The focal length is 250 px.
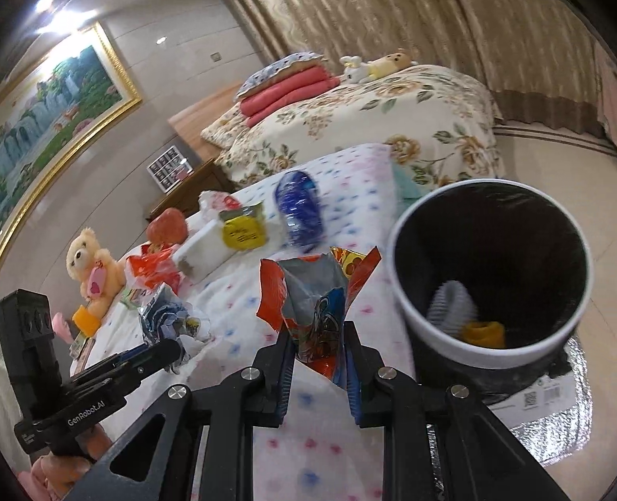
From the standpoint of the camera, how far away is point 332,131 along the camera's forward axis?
87.7 cm

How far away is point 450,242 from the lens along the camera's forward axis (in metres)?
0.26

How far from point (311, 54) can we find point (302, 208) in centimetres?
132.2

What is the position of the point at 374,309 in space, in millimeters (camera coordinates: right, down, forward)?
(45, 40, 159)

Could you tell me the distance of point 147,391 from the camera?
0.20 meters

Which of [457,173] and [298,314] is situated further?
[457,173]

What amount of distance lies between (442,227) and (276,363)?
0.25 metres

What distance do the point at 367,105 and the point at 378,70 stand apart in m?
0.47

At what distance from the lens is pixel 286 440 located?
114 millimetres

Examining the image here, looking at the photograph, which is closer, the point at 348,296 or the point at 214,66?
the point at 348,296

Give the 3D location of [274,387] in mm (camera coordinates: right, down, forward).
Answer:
(-12, 45, 71)

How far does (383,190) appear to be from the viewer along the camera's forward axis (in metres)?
0.27

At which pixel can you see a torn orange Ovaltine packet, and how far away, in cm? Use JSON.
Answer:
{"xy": [314, 301], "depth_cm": 9.7}

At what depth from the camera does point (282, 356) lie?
0.282 feet

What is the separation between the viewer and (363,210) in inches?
9.47

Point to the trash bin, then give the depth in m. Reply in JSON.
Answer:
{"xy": [405, 309], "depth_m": 0.165}

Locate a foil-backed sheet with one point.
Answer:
[556,428]

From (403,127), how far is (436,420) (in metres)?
0.82

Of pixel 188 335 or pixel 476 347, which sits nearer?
pixel 476 347

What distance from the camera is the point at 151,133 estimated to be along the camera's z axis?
1359 mm
